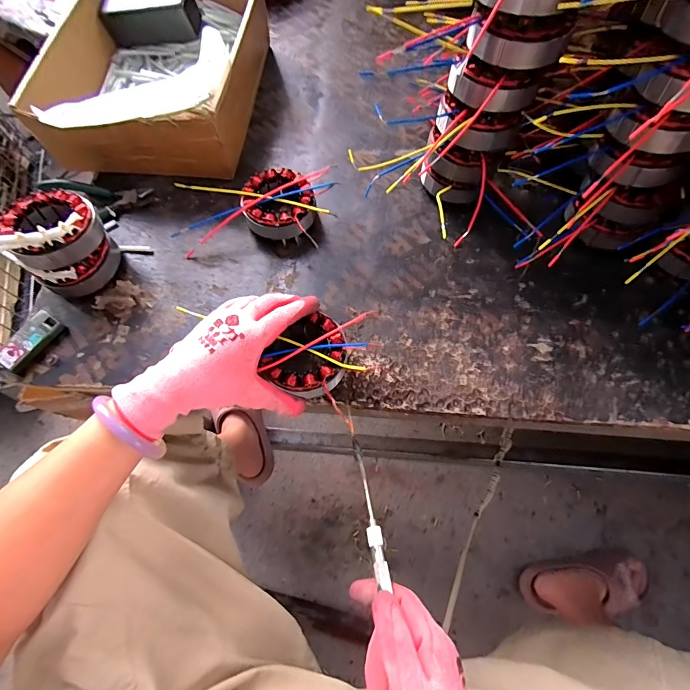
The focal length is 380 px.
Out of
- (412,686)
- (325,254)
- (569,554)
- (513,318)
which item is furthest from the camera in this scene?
(569,554)

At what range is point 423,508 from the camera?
2.759 ft

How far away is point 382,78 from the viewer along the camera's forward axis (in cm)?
59.3

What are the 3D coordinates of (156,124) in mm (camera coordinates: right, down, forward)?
(-210, -246, 422)

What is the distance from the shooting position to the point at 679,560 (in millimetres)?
761

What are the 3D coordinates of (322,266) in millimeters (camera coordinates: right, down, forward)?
(-27, -92, 446)

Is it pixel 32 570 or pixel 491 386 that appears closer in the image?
pixel 32 570

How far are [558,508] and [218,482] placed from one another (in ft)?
2.37

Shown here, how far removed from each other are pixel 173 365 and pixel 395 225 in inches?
12.12

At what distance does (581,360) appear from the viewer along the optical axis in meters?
0.39

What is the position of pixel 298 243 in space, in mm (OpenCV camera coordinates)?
(-57, -124, 461)

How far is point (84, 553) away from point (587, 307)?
531 millimetres

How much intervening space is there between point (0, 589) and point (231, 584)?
0.19 m

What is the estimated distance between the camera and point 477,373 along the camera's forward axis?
38.8 cm

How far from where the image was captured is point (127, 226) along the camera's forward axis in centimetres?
47.2

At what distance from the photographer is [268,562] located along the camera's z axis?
2.674 feet

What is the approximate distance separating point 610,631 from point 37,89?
3.442ft

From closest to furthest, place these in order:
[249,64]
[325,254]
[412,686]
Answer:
[412,686]
[325,254]
[249,64]

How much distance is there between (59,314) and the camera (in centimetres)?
42.6

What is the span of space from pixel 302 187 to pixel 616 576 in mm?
877

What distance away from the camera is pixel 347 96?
0.57 metres

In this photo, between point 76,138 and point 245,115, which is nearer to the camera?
point 76,138

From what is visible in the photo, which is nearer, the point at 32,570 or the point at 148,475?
the point at 32,570
